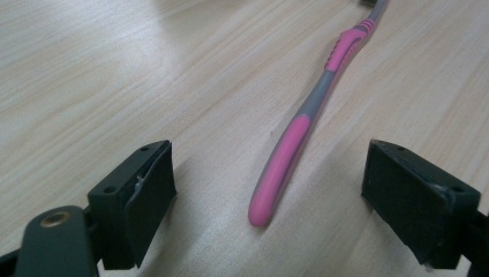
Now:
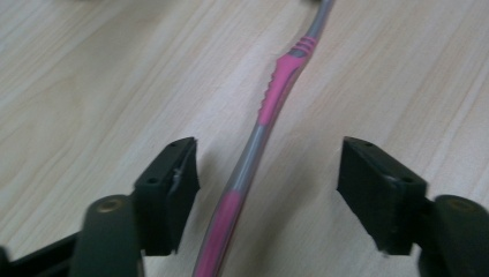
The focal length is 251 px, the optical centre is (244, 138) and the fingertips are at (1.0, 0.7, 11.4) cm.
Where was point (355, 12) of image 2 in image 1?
[405, 16]
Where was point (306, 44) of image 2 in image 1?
[367, 23]
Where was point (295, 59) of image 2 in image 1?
[358, 32]
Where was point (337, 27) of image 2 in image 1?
[389, 24]
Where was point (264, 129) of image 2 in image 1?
[331, 78]
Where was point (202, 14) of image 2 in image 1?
[275, 6]
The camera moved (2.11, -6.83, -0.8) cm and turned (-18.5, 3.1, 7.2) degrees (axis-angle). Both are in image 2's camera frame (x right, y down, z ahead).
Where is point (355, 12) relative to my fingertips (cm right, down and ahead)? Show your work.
In image 1: (405, 16)
Lens distortion: small
Without the rotation = (405, 16) rotated by (18.5, -3.1, -7.2) degrees = (401, -126)
Shift in y = -126 - 12 = -138 px
Pixels from centre = -126 - 138 = -264 px
Depth = (focal length * move down - pixels from centre * move ahead) / shift = (251 * (-6.83) - (-264) * (-0.8)) / (-138) = (-1714.33 - 211.2) / (-138) = -1925.53 / (-138) = 14.0 cm
Right of the camera = (x - centre x) * depth / focal length = (355 - 244) * 14.0 / 251 = 6.2 cm
Down from the camera = (y - centre y) * depth / focal length = (12 - 138) * 14.0 / 251 = -7.0 cm
From the fingertips = (right, down, depth) - fingertips = (6.2, -7.0, 14.0) - (1.0, 0.7, 11.4) = (5.2, -7.7, 2.6) cm
Would the fingertips close on that exact spot? no
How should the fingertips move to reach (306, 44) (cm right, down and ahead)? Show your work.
In image 1: (367, 23)
Lens distortion: small
Without the rotation = (367, 23) rotated by (18.5, -3.1, -7.2) degrees = (355, -110)
Shift in y = -110 - 44 = -154 px
Pixels from centre = -110 - 138 = -248 px
Depth = (focal length * move down - pixels from centre * move ahead) / shift = (251 * (-6.83) - (-248) * (-0.8)) / (-154) = (-1714.33 - 198.4) / (-154) = -1912.73 / (-154) = 12.4 cm
Right of the camera = (x - centre x) * depth / focal length = (306 - 244) * 12.4 / 251 = 3.1 cm
Down from the camera = (y - centre y) * depth / focal length = (44 - 138) * 12.4 / 251 = -4.6 cm
From the fingertips = (right, down, depth) - fingertips = (3.1, -4.6, 12.4) - (1.0, 0.7, 11.4) = (2.1, -5.3, 1.0) cm
Would the fingertips close on that exact spot? no
